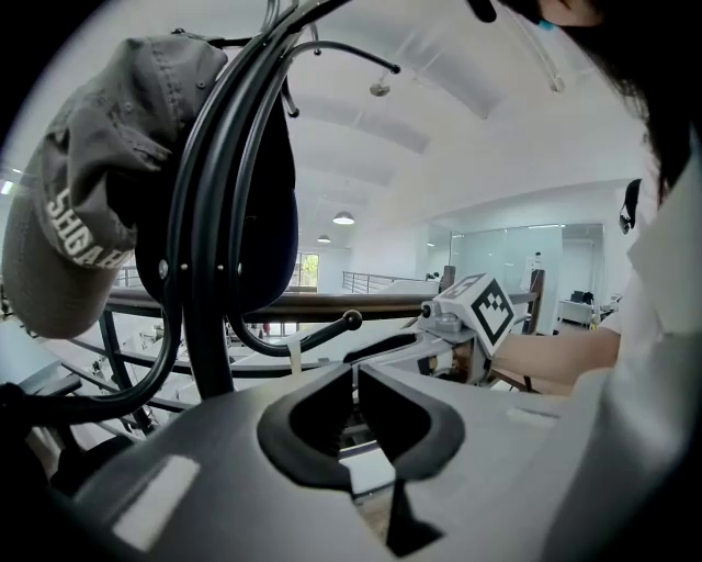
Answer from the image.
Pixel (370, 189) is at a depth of 4.1 m.
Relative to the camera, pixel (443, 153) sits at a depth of 2.3 m.
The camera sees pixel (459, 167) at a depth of 2.1 m.
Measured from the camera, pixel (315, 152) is 3.0 m away.
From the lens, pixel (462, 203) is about 2.2 m away.
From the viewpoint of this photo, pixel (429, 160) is 2.6 m away.
